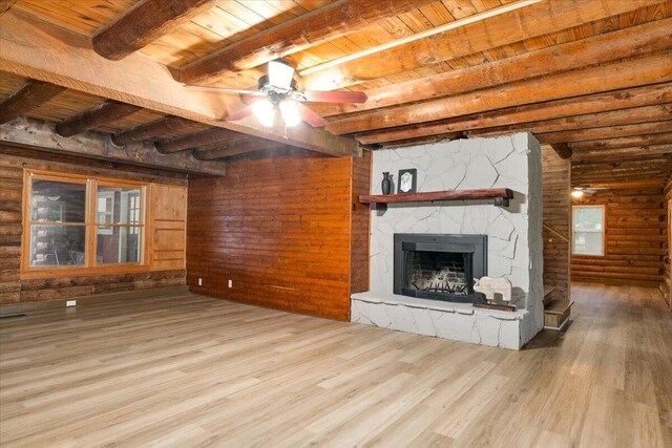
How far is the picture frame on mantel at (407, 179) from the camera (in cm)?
560.9
